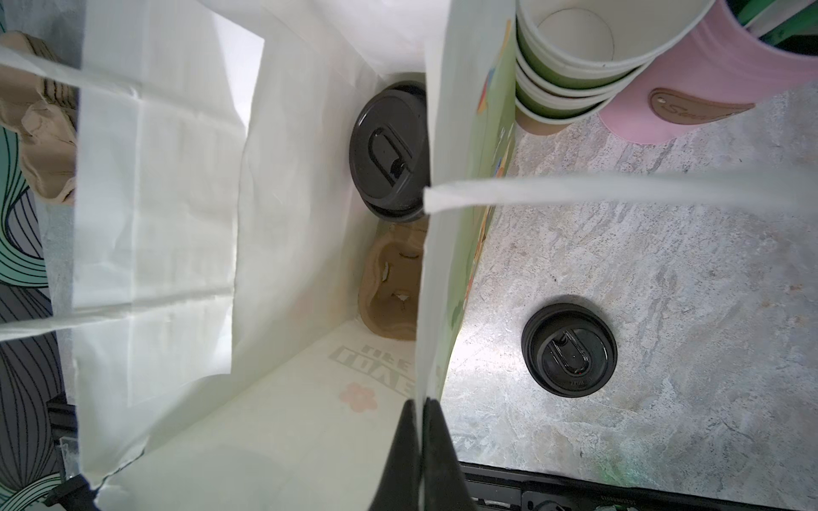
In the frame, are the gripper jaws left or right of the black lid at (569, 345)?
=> Left.
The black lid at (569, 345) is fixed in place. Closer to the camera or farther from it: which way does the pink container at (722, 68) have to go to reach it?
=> Farther.
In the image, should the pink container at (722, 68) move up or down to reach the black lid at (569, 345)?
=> Down.
